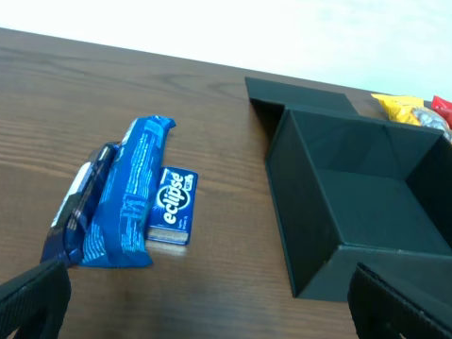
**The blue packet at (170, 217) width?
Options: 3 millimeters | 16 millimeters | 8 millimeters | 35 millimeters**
35 millimeters

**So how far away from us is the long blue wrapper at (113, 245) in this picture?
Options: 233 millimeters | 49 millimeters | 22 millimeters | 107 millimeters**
233 millimeters

